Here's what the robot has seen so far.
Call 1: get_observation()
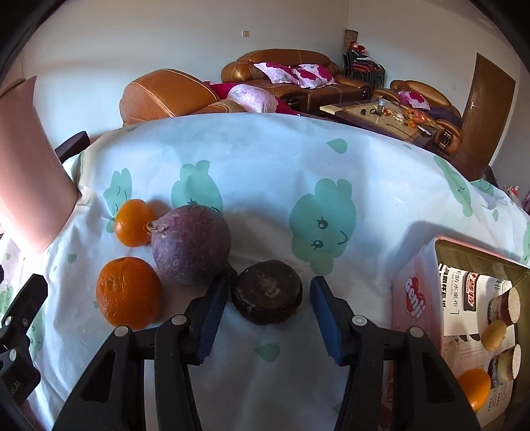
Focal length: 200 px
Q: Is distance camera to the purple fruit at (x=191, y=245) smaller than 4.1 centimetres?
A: No.
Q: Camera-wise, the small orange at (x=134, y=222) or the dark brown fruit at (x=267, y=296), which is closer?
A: The dark brown fruit.
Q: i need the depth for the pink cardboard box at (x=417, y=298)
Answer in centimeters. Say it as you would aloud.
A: Nine centimetres.
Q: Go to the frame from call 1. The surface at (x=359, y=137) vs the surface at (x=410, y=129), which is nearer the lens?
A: The surface at (x=359, y=137).
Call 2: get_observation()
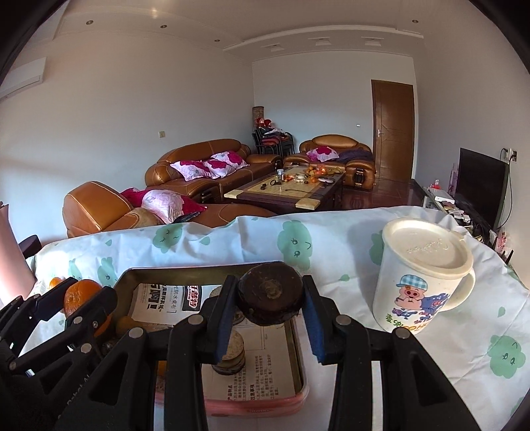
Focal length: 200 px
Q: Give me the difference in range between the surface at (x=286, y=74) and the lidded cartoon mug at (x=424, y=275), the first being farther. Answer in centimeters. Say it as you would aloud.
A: Three hundred thirty-four centimetres.
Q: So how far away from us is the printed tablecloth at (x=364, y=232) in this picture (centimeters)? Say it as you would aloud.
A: Twenty-five centimetres.
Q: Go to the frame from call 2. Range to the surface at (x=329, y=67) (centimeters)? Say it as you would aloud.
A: Three hundred four centimetres.
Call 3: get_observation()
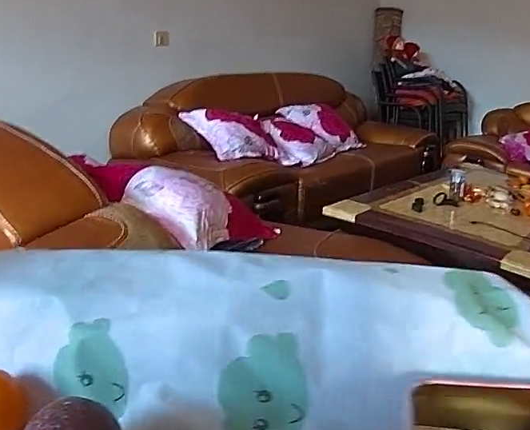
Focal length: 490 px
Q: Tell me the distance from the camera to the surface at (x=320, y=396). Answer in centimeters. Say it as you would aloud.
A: Twenty-two centimetres.
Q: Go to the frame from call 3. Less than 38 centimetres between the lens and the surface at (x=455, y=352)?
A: Yes.
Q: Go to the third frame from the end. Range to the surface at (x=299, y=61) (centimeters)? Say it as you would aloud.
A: Two hundred three centimetres.
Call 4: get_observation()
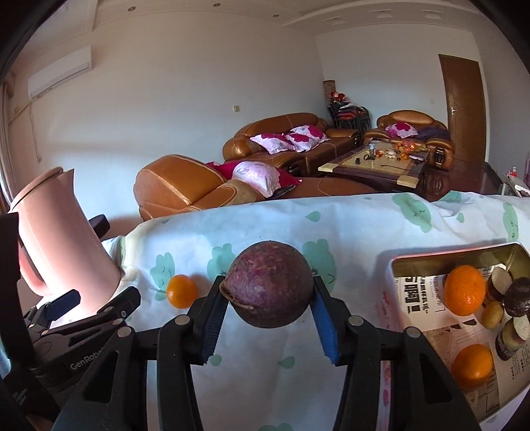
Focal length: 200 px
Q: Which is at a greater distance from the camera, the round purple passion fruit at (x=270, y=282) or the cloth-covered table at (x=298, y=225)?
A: The cloth-covered table.
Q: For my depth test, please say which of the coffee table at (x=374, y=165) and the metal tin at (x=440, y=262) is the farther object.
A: The coffee table.
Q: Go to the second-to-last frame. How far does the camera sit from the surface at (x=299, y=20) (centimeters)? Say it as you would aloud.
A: Three hundred fifty-seven centimetres.
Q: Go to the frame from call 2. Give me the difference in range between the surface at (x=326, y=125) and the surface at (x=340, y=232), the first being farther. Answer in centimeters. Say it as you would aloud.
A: Three hundred forty centimetres.
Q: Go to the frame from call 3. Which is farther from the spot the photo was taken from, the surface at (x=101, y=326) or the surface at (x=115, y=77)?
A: The surface at (x=115, y=77).
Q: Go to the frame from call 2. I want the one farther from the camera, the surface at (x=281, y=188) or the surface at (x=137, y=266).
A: The surface at (x=281, y=188).
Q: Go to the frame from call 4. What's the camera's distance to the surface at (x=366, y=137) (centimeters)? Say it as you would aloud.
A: Two hundred eighty-two centimetres.
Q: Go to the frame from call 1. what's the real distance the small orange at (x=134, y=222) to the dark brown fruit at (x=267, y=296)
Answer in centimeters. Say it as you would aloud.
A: Eleven centimetres.
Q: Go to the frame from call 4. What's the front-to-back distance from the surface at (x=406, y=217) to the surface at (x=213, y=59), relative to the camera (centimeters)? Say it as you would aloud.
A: One hundred seventy-four centimetres.
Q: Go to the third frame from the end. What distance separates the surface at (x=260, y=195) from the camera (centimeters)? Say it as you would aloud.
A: One hundred fifty-seven centimetres.
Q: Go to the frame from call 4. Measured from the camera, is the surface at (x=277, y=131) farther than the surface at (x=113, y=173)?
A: Yes.
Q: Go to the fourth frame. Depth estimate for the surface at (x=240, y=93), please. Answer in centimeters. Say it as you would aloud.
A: Two hundred thirty-five centimetres.
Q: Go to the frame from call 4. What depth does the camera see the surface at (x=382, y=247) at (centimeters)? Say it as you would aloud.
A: Sixteen centimetres.
